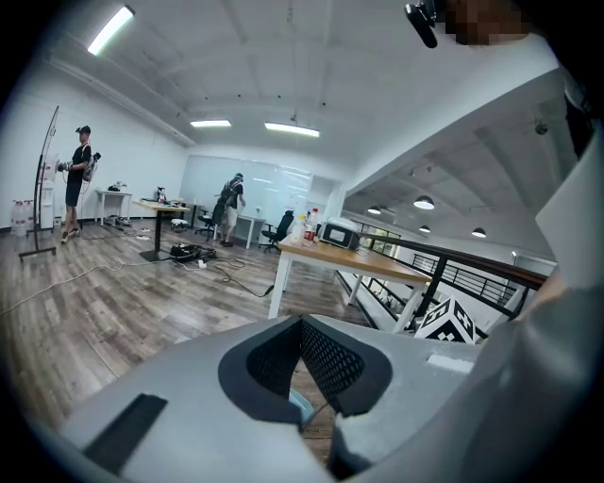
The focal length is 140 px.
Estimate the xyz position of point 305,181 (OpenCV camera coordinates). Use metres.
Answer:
(0.106, -1.820, 4.036)

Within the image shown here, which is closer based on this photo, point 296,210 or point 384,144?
point 384,144

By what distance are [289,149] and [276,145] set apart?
1.343ft

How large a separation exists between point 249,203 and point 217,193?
1.158 metres

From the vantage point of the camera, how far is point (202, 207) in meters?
3.995

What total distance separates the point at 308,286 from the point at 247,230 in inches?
114.26

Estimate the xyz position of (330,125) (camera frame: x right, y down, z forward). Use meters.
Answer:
(0.764, -3.082, 3.099)

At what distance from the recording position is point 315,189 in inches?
191.28

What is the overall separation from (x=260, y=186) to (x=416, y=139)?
385.9cm

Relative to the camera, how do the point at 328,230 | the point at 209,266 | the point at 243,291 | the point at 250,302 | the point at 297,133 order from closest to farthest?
the point at 328,230
the point at 250,302
the point at 243,291
the point at 209,266
the point at 297,133

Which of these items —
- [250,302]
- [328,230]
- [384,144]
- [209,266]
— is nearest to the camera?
[328,230]

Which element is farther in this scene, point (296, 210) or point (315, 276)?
point (296, 210)

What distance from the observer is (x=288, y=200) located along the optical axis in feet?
13.427

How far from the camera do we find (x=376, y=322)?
1.400 meters

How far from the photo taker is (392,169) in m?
2.026

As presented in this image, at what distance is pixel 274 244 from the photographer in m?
3.803

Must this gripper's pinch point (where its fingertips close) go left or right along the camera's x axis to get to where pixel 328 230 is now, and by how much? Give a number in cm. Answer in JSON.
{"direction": "right", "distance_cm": 22.7}

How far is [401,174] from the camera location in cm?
396.6

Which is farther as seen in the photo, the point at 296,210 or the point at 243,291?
the point at 296,210

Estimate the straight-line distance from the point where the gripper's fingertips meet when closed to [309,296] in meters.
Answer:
1.808

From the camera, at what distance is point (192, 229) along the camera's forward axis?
3665 millimetres

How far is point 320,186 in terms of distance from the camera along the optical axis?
15.744 feet

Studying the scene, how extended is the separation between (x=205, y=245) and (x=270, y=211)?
6.780ft

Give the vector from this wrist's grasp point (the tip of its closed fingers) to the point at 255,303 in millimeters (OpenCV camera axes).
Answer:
(-484, 569, 1250)

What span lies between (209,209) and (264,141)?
2760 mm

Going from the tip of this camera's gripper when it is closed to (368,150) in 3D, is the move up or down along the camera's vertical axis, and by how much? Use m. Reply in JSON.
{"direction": "up", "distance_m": 2.219}

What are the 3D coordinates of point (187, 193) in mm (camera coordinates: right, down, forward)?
(-3932, -1686, 3995)
